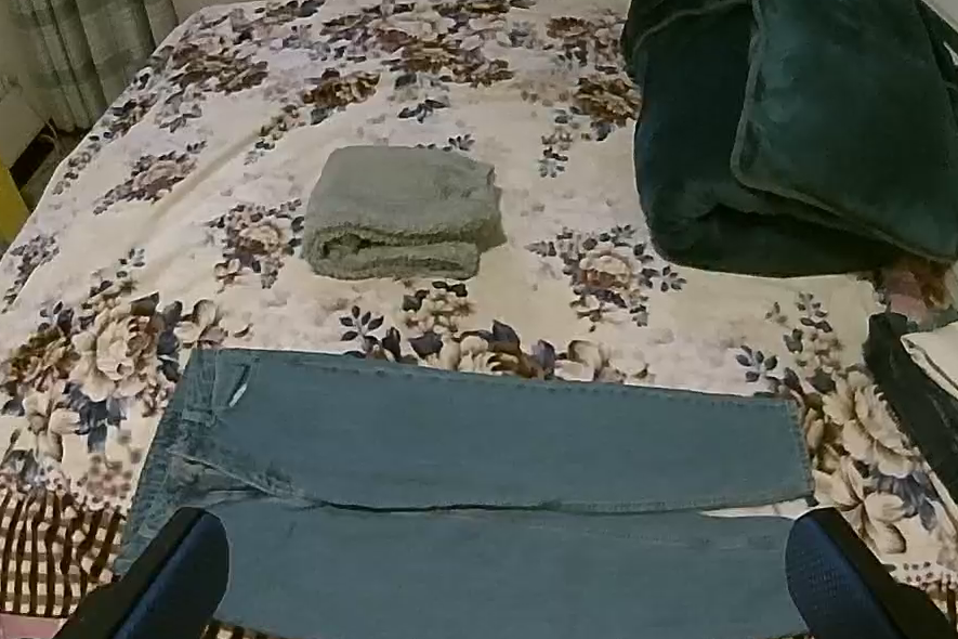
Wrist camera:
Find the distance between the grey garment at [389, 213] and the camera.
Maybe 99.5cm.
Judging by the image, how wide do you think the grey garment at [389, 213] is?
Something like 30.6cm.
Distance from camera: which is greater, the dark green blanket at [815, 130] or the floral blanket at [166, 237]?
The floral blanket sits farther back.
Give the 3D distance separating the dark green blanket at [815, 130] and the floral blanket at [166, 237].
roughly 108.8cm
